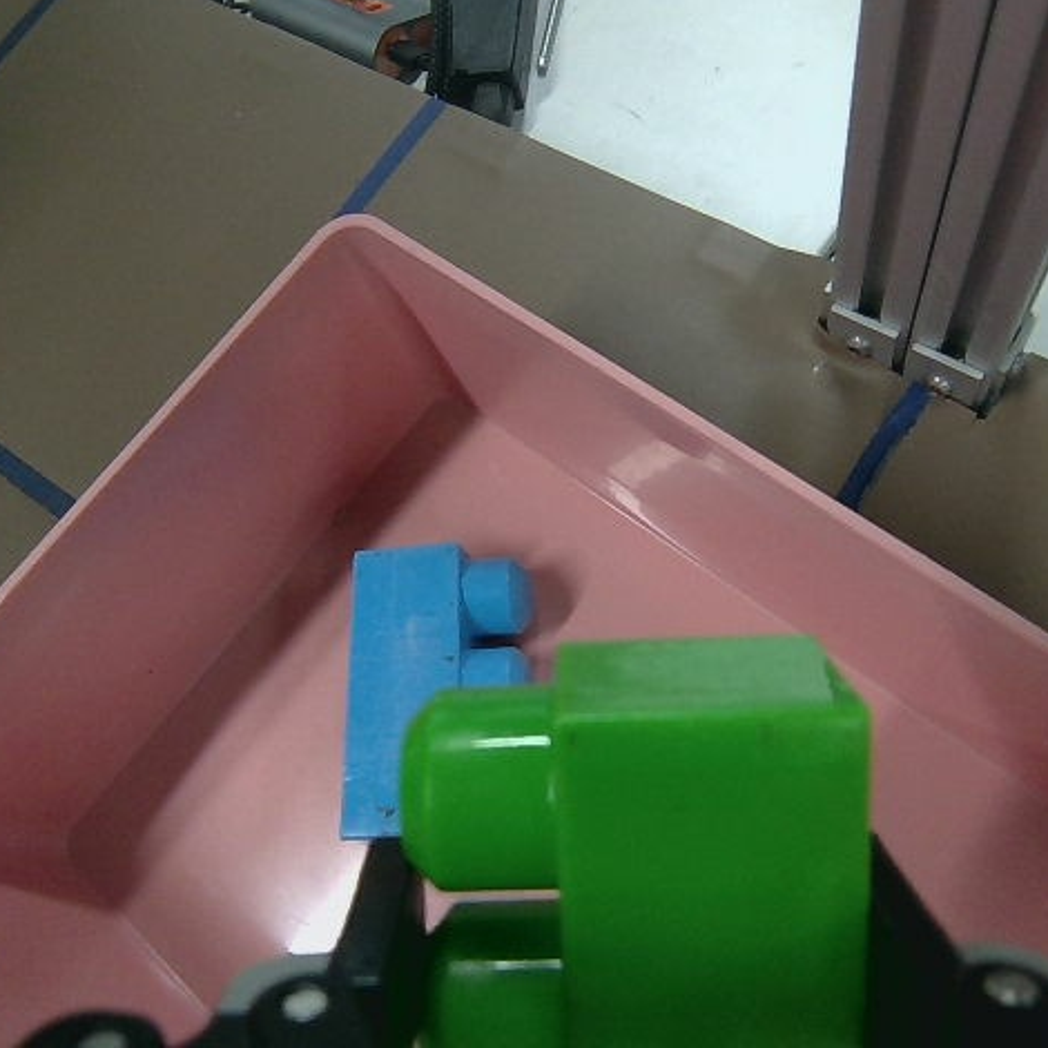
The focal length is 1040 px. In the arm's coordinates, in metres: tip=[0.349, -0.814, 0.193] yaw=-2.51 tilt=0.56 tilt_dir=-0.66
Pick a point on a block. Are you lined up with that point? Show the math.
Block: pixel (435, 612)
Where the gripper would land: (622, 886)
Gap right in the picture ≈ -0.074 m
Gap up in the picture ≈ 0.099 m
Picture right, in the arm's axes = (cos(yaw), sin(yaw)) = (cos(-2.51), sin(-2.51)) = (-0.807, -0.590)
Picture up, in the arm's axes = (-sin(yaw), cos(yaw)) = (0.590, -0.807)
Move = gap right * picture right + gap up * picture up = -0.074 * (-0.807, -0.590) + 0.099 * (0.590, -0.807) = (0.118, -0.036) m
New position = tip + move = (0.349, -0.814) + (0.118, -0.036) = (0.467, -0.850) m
Length of the move = sqrt(0.118^2 + (-0.036)^2) = 0.123 m
Lined up (within 0.02 m)? 0.123 >= 0.02, so no
